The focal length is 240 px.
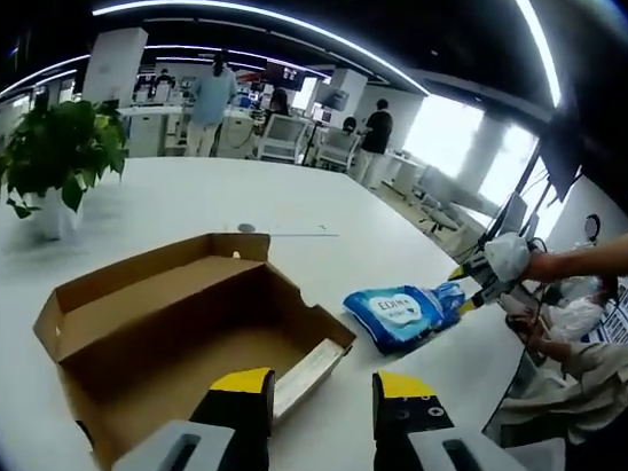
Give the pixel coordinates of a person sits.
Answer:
(577, 352)

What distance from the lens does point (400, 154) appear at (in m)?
4.44

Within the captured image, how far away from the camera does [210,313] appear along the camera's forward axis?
268mm

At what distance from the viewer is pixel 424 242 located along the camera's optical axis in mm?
825

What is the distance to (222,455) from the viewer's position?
1.60 inches

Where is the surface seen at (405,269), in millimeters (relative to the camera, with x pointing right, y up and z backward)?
(240, -88, -600)

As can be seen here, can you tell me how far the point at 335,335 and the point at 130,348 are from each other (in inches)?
9.42

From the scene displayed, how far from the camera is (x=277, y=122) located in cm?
233.9

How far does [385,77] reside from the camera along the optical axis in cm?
447.2

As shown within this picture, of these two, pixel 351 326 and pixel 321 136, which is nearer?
pixel 351 326

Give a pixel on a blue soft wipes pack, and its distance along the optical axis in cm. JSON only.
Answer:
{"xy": [405, 312], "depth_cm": 38.2}

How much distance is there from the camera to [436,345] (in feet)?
1.27

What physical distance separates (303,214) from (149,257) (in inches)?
17.77

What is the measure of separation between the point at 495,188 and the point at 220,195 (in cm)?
429.9

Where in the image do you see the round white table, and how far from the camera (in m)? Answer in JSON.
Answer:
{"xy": [152, 204], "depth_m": 0.515}

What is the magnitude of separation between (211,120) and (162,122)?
0.75 m

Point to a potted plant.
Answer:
(55, 151)

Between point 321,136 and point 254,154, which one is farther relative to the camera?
point 321,136

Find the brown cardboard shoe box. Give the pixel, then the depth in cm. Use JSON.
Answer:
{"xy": [175, 329], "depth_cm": 22.9}

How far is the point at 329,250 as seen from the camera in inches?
22.49

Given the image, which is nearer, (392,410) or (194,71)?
(392,410)

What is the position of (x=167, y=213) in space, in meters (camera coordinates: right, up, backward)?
(-0.349, 0.060, -0.501)
